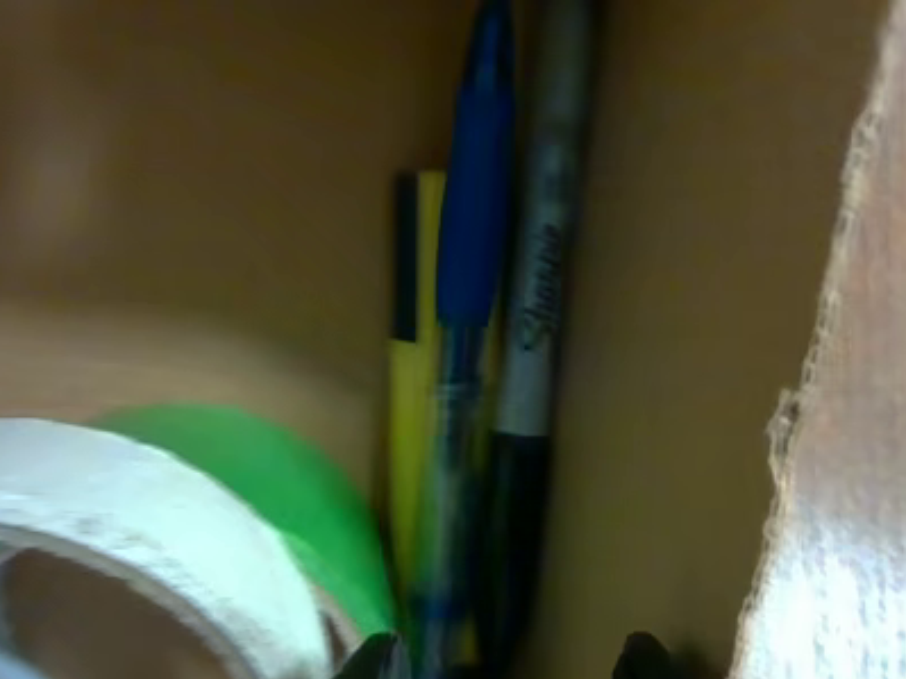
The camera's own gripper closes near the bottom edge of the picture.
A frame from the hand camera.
The vertical component of the blue pen at (482, 151)'s offset from the gripper axis, in the wrist image, is 6 cm up.
Counting only the direction the gripper points, the blue pen at (482, 151) is ahead of the jaw tips by 7 cm.
